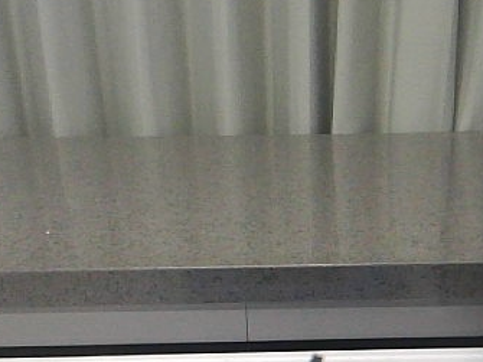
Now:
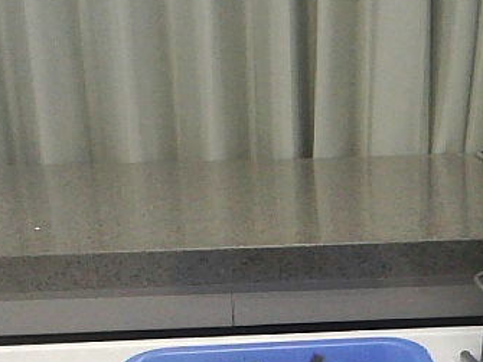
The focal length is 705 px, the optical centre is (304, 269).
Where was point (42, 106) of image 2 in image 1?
[53, 77]
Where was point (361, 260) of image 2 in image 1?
[379, 280]
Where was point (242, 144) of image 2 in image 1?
[259, 119]
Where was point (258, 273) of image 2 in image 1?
[273, 291]
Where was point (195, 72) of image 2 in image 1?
[211, 44]
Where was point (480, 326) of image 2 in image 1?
out of view
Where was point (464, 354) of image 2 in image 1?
out of view
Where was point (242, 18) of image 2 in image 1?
out of view
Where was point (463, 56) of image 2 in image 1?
out of view
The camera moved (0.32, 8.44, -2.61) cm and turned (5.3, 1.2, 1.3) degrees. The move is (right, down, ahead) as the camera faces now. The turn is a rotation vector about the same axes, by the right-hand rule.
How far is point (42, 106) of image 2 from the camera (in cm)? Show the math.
Match in image 1: (53, 77)
Lens distortion: small
With the camera's turn undone = (53, 77) rotated by (-5.3, -1.2, -1.3) degrees = (38, 150)
Disparity in y = 150 - 106 = 44 px
Pixels from centre = 150 - 269 = -119 px
Depth = (focal length * move down - pixels from centre * move ahead) / disparity = (705 * 8.44 - (-119) * (-2.61)) / 44 = (5950.2 - 310.59) / 44 = 5639.61 / 44 = 128.2 cm
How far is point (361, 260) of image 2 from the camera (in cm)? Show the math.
Match in image 1: (379, 280)
Lens distortion: small
With the camera's turn undone = (379, 280) rotated by (-5.3, -1.2, -1.3) degrees = (365, 344)
Disparity in y = 344 - 260 = 84 px
Pixels from centre = 344 - 269 = 75 px
Depth = (focal length * move down - pixels from centre * move ahead) / disparity = (705 * 8.44 - 75 * (-2.61)) / 84 = (5950.2 - (-195.75)) / 84 = 6145.95 / 84 = 73.2 cm
